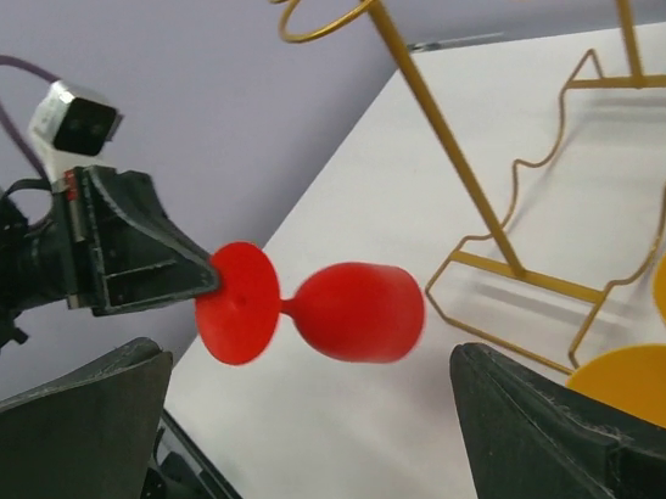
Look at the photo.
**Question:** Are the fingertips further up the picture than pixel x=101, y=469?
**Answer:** yes

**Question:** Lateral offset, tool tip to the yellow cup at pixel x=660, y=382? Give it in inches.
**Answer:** right by 6.7 in

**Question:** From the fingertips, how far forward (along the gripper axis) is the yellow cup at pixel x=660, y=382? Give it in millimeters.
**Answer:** ~48 mm

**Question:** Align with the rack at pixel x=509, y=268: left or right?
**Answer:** right

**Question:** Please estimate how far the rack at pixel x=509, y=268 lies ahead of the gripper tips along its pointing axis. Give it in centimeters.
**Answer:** ~23.5 cm

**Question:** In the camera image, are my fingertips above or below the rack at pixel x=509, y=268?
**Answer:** below

